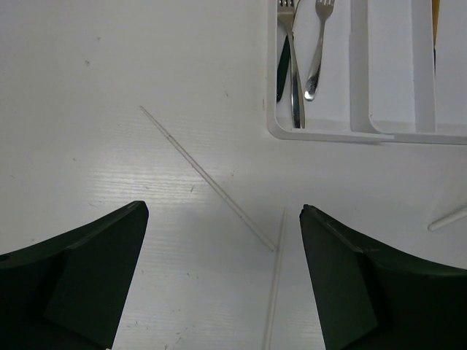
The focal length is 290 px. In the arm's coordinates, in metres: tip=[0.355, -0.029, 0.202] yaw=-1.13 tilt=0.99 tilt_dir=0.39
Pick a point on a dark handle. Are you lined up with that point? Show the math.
Dark handle: pixel (282, 68)
Where the gripper would land if lowered vertically: (216, 209)
Offset right in the image: about 0.077 m
Offset up in the image: about 0.167 m
Image right, in the arm's axes = (cos(yaw), sin(yaw)) = (cos(-1.13), sin(-1.13)) = (0.427, -0.904)
Image up, in the arm's axes = (-sin(yaw), cos(yaw)) = (0.904, 0.427)
Move = offset right * image right + offset up * image up = 0.077 * (0.427, -0.904) + 0.167 * (0.904, 0.427) = (0.184, 0.002) m
Goal = tip + move = (0.355, -0.029) + (0.184, 0.002) = (0.539, -0.027) m
Distance to move = sqrt(0.184^2 + 0.002^2) = 0.184 m
Lined up (within 0.02 m)? 0.184 >= 0.02, so no
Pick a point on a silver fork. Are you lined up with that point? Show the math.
Silver fork: pixel (287, 10)
Where the gripper would land if lowered vertically: (216, 209)
Offset right in the image: about 0.083 m
Offset up in the image: about 0.239 m
Image right, in the arm's axes = (cos(yaw), sin(yaw)) = (cos(-1.13), sin(-1.13)) = (0.427, -0.904)
Image up, in the arm's axes = (-sin(yaw), cos(yaw)) = (0.904, 0.427)
Move = offset right * image right + offset up * image up = 0.083 * (0.427, -0.904) + 0.239 * (0.904, 0.427) = (0.251, 0.027) m
Goal = tip + move = (0.355, -0.029) + (0.251, 0.027) = (0.606, -0.002) m
Distance to move = sqrt(0.251^2 + 0.027^2) = 0.252 m
Lined up (within 0.02 m)? 0.252 >= 0.02, so no
